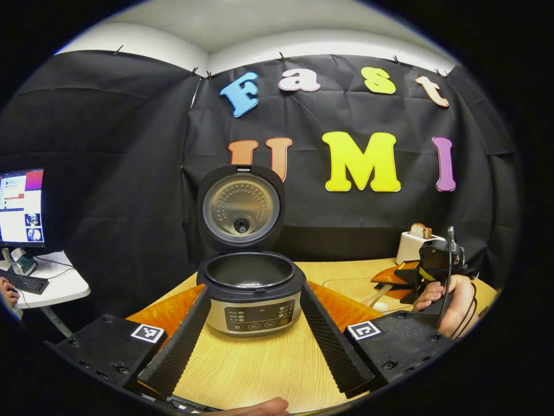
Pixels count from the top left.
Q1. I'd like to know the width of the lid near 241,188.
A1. 20.5 centimetres

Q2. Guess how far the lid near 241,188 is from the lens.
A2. 42.2 centimetres

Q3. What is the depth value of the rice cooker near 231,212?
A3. 44.7 centimetres

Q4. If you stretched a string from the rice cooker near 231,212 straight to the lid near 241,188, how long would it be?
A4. 7.5 centimetres

